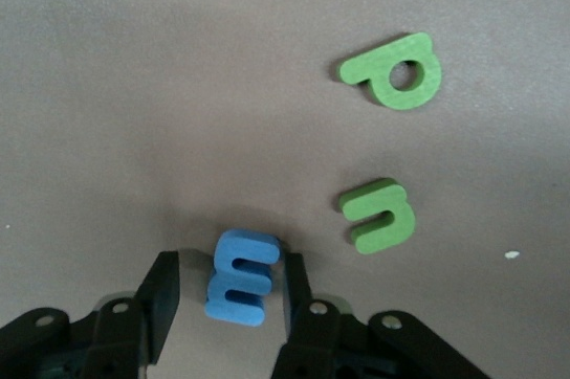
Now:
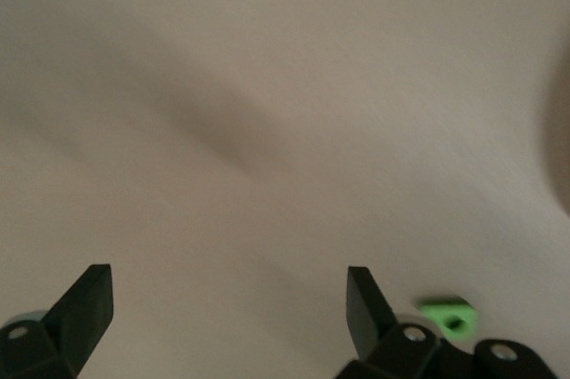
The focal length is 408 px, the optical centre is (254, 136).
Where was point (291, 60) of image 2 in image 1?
out of view
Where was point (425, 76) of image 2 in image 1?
out of view
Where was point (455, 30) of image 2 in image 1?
out of view
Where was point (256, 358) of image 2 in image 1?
[113, 269]
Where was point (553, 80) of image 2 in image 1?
out of view
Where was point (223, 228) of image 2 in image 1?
out of view
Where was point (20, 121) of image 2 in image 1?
out of view
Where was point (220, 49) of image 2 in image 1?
out of view
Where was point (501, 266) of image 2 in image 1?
out of view
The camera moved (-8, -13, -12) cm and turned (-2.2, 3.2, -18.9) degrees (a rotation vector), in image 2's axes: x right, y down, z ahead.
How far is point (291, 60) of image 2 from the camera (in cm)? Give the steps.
Same point in image 1: out of view, so can't triangulate
Depth ~ 23.0 cm
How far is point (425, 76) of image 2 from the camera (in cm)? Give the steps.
Same point in image 1: out of view, so can't triangulate
Depth ~ 22.9 cm
